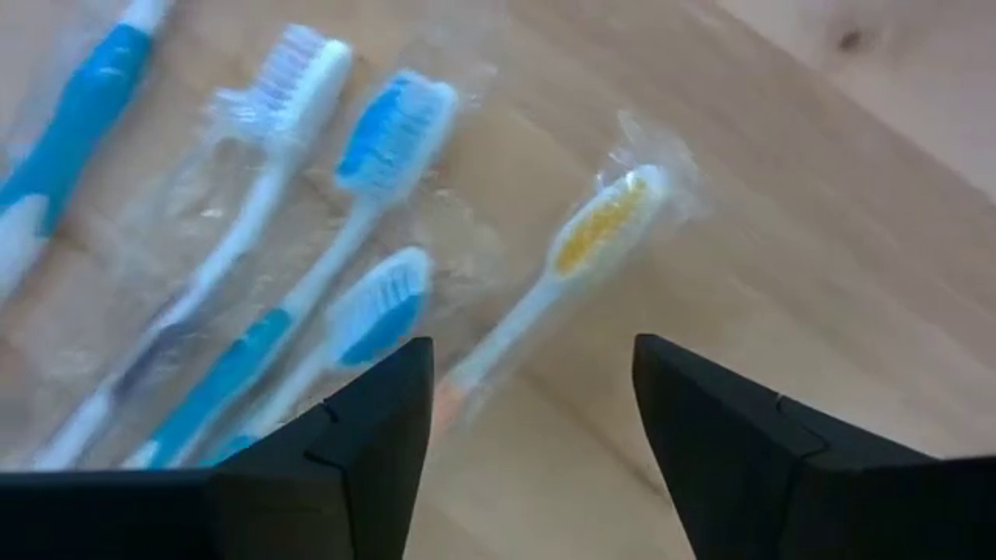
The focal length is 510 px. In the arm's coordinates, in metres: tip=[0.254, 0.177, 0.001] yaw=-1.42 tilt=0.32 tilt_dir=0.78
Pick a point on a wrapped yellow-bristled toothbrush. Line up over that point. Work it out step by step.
Wrapped yellow-bristled toothbrush: at (548, 288)
Going straight down, the gripper lands at: (549, 344)
Offset right in the image ≈ -0.001 m
Offset up in the image ≈ 0.014 m
Image right, in the arm's axes = (cos(yaw), sin(yaw)) = (cos(-1.42), sin(-1.42)) = (0.150, -0.989)
Image up, in the arm's axes = (-sin(yaw), cos(yaw)) = (0.989, 0.150)
Move = offset right × image right + offset up × image up = -0.001 × (0.150, -0.989) + 0.014 × (0.989, 0.150) = (0.014, 0.003) m
Target = tip + move = (0.254, 0.177) + (0.014, 0.003) = (0.268, 0.180) m
Distance to move = √(0.014² + 0.003²) = 0.014 m
Lined up before the move (within 0.02 m)? 0.014 < 0.02, so yes
